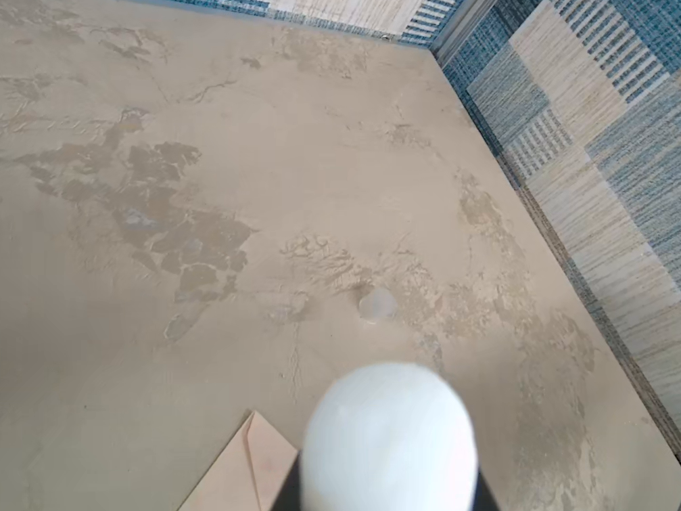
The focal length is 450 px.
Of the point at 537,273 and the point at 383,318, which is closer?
the point at 383,318

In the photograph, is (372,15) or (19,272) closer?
(19,272)

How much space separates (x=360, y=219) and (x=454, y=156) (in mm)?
231

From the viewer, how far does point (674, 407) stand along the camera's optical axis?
62.0cm

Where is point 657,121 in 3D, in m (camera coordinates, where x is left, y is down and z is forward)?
(-0.431, -0.170, 0.564)

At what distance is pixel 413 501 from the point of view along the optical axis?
0.056 meters

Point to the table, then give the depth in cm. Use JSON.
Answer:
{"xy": [8, 313], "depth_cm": 31.1}

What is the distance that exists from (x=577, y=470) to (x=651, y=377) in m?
0.258

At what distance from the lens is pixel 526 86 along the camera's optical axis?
706mm

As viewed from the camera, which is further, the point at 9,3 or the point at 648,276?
the point at 648,276

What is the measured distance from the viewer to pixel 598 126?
0.628 meters

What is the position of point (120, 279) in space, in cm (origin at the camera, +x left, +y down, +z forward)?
(15.7, 1.4, 35.0)

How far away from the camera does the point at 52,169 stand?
363 mm

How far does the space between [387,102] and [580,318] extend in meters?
0.391

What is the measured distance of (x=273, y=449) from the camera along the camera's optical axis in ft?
1.138

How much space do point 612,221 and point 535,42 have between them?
0.291 m

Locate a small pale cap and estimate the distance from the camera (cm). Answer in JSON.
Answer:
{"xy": [377, 304], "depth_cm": 44.3}

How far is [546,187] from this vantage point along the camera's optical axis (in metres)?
0.713

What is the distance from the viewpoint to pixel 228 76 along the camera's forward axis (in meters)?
0.497
